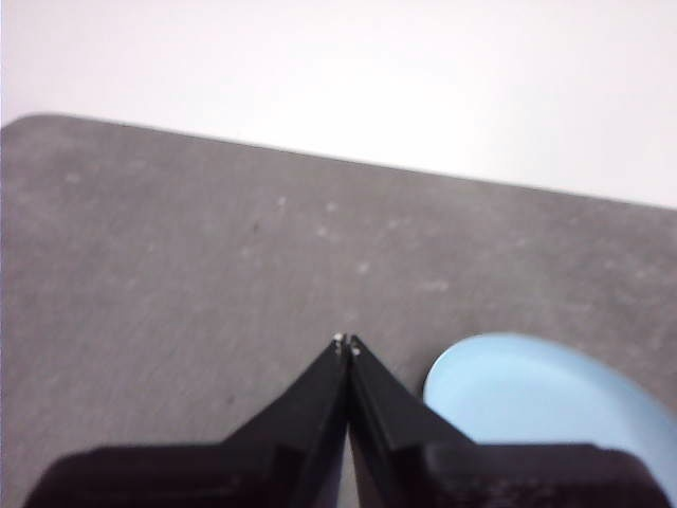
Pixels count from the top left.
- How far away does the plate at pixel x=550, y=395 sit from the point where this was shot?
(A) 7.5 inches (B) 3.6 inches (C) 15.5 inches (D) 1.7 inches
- C
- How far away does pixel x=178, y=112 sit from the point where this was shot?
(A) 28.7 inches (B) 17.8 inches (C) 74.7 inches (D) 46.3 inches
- A
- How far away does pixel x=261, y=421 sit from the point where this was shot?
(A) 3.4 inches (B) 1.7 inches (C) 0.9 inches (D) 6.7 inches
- A
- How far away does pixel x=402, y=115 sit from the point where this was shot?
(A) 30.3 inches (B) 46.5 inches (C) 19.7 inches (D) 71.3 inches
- A
